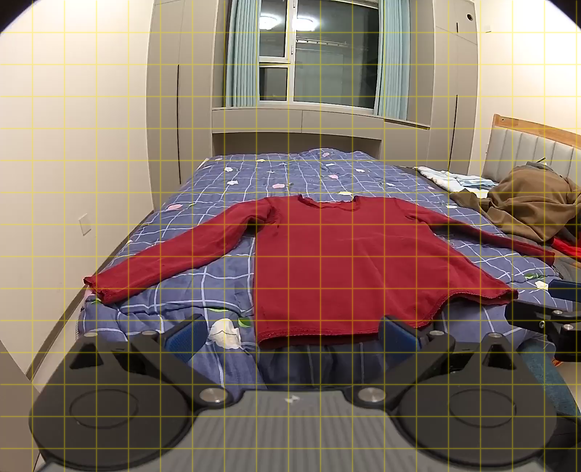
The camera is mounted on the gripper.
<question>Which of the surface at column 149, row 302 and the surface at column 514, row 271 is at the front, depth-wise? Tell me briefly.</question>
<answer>The surface at column 149, row 302, it seems.</answer>
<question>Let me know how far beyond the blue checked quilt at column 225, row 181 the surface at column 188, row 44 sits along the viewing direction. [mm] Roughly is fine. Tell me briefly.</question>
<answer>by 571 mm</answer>
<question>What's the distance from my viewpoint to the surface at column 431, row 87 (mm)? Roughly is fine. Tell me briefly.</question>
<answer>I'd estimate 1811 mm.</answer>
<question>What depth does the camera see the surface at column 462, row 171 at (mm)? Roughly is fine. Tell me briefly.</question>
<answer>Looks like 2164 mm.</answer>
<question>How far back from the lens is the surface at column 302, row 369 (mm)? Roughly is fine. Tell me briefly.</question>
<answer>The surface at column 302, row 369 sits about 270 mm away.</answer>
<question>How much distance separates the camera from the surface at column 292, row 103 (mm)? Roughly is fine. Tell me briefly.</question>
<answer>I'd estimate 2390 mm.</answer>
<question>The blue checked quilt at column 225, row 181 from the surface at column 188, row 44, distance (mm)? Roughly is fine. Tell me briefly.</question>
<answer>Estimated: 1547 mm.</answer>
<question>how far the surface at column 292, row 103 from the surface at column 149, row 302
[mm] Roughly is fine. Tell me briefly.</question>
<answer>They're about 2589 mm apart.</answer>
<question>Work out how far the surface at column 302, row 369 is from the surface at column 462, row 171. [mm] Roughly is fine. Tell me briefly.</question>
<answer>I get 2671 mm.</answer>
